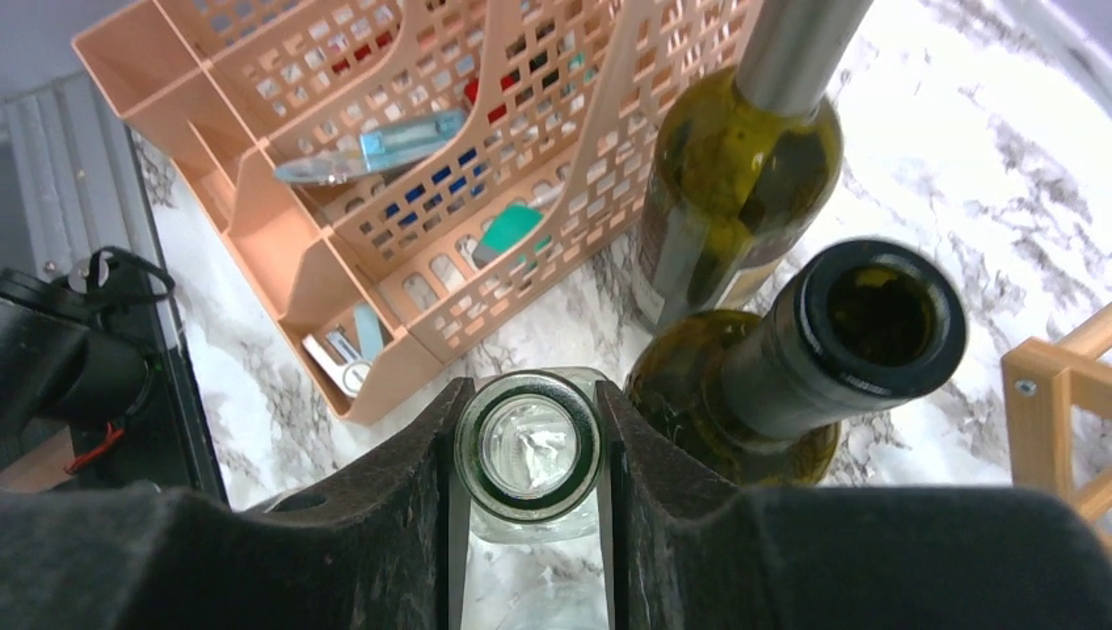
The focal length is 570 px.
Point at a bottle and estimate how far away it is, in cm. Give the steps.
Pixel: (746, 156)
Edges: (656, 143), (835, 182)
Size in the image = √((835 - 656)² + (182 - 143)²) = 183 px
True size ≈ 7.0 cm
Distance = focal length × true size / size in the image = 570 × 7.0 / 183 = 21.8 cm
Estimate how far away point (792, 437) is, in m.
0.15
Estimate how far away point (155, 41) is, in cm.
40.0
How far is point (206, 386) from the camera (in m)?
0.40
